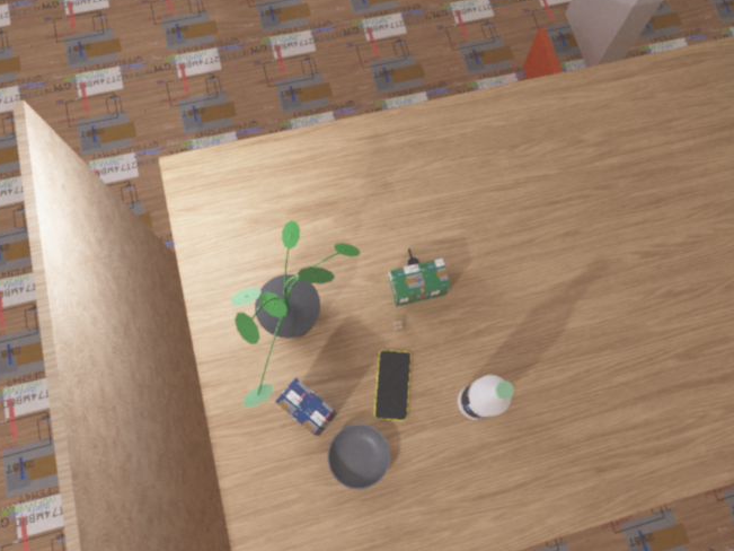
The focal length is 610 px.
### Quick sanity check: the bottle @ x=485, y=398 more than 70 centimeters out from the camera?
Yes.

### How far is the surface at x=250, y=353 beyond the box @ x=306, y=407 as seen from the camera? A rough figure will do.
19 centimeters.

### Please tell me the depth of the phone @ x=392, y=385 as seen from the camera. A rough figure will do.
133 centimeters.

### From the viewpoint of this shot, is the bowl @ x=359, y=456 under 240 centimeters away?
Yes.

